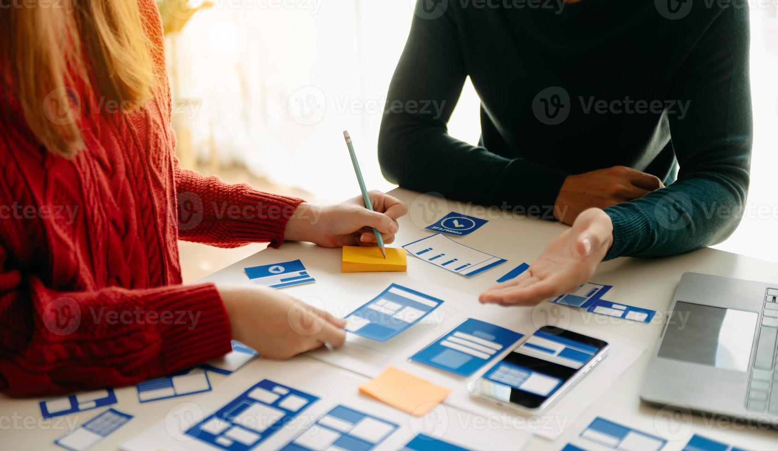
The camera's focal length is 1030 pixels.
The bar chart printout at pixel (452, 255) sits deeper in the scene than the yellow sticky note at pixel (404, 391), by 0.3 meters.
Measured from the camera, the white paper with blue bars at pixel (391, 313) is 1.2 meters away.
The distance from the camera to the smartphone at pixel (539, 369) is 1.0 meters.
